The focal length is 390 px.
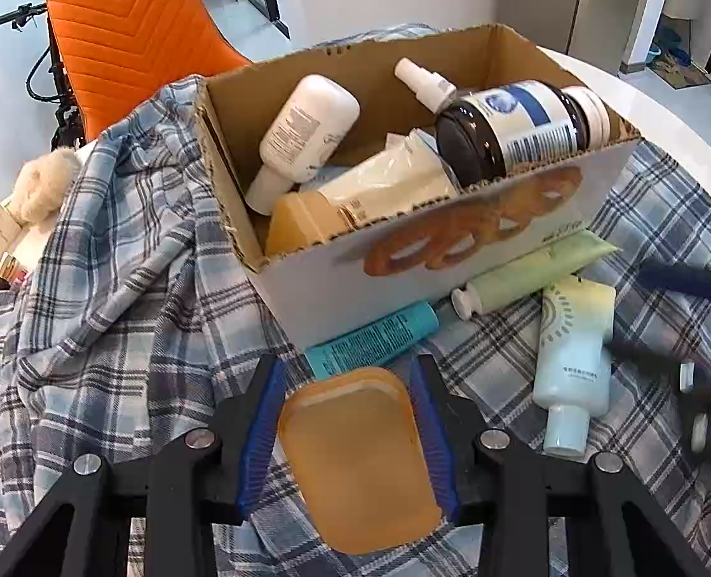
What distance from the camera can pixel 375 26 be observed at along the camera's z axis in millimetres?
1376

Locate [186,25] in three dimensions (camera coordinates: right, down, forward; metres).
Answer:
(-0.435, -0.672, 0.766)

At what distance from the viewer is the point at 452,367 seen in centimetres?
20.2

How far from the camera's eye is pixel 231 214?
14.8cm

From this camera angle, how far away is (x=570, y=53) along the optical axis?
49.53 inches

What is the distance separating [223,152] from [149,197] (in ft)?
0.410

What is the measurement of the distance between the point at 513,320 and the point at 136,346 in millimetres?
231

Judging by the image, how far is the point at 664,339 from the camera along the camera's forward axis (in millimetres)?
194

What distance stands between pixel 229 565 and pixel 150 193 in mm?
275

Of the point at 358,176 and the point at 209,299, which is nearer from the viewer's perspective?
the point at 358,176

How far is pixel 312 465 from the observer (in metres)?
0.109

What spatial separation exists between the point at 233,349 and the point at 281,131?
0.122m

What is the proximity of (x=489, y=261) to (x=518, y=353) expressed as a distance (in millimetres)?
55

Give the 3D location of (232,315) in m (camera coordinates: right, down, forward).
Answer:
(-0.067, 0.015, 0.207)

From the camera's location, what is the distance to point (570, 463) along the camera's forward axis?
0.238 feet

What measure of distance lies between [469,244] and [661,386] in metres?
0.159

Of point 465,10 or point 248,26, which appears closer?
point 465,10

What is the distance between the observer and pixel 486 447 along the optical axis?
3.01 inches

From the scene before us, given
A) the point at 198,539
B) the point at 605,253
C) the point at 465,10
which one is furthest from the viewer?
the point at 465,10

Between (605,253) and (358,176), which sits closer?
(358,176)

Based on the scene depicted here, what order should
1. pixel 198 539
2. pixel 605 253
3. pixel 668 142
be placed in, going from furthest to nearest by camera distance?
pixel 668 142 > pixel 605 253 > pixel 198 539

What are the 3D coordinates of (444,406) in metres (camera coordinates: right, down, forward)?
(0.023, 0.030, 0.095)

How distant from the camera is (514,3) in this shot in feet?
4.344
